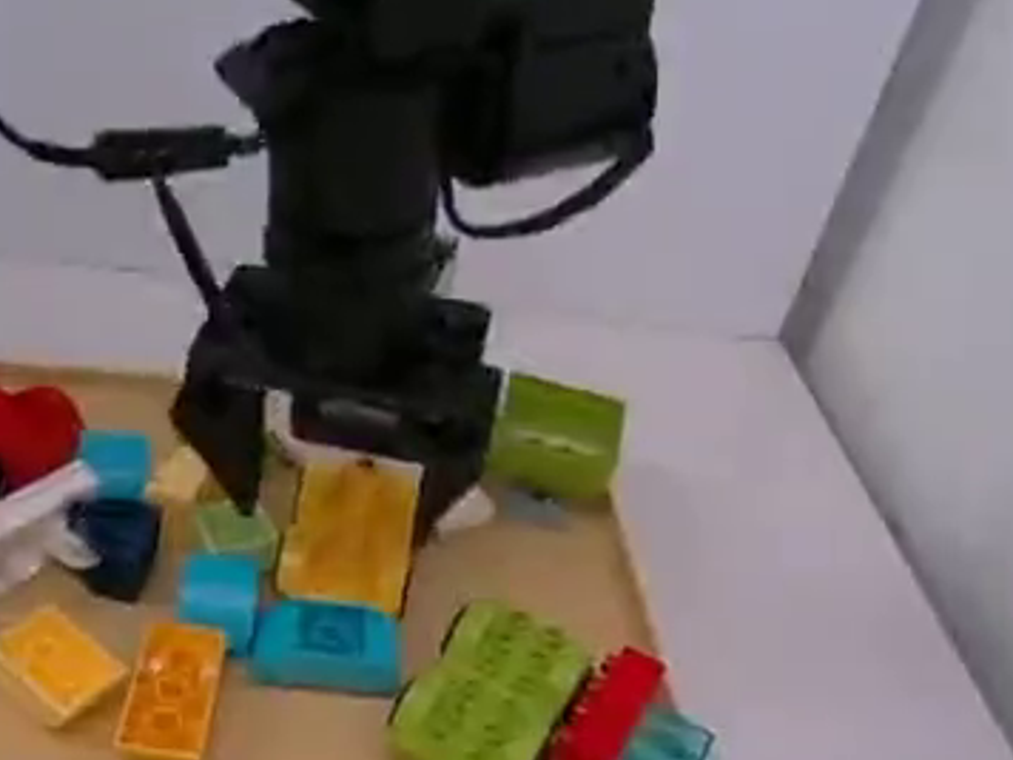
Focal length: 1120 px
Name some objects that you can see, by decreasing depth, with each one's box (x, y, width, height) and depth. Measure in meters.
teal toy block: [77, 430, 77, 71]; 0.521 m
teal toy block: [176, 552, 86, 103]; 0.469 m
teal toy block: [250, 601, 151, 94]; 0.463 m

